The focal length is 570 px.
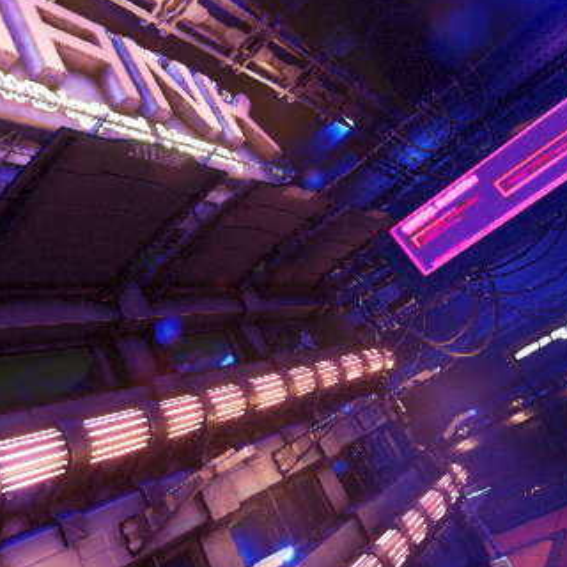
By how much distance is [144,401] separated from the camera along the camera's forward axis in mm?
12147

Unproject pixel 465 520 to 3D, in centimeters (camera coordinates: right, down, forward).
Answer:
(627, 818, 2093)

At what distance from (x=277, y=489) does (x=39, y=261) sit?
819 cm

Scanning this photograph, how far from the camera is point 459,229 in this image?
978 inches

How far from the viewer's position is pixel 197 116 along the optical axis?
746 inches

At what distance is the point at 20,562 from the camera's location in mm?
8491

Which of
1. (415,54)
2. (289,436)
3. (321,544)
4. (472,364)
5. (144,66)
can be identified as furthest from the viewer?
(415,54)

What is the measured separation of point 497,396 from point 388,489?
32.6 meters

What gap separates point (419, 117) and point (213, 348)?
11.6m

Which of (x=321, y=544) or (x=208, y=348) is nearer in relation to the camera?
(x=321, y=544)

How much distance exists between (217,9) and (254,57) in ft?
10.1

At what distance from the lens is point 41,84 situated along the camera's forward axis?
13.8 meters

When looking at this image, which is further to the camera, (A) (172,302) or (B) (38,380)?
(A) (172,302)

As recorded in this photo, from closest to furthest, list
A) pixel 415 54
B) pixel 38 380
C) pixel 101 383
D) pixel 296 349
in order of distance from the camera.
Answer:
1. pixel 38 380
2. pixel 101 383
3. pixel 296 349
4. pixel 415 54

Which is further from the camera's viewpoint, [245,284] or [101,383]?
[245,284]

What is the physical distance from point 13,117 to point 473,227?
18810 millimetres

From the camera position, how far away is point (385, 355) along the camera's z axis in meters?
21.5

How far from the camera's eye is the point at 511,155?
23.4 metres

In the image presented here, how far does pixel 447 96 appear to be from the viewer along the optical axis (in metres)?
20.6

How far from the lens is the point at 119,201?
10.4 meters

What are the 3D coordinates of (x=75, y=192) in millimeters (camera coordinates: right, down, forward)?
(-3611, -1598, 9485)

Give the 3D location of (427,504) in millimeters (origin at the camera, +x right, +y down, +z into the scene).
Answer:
(4092, 6278, 17130)

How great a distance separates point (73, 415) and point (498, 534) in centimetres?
2612
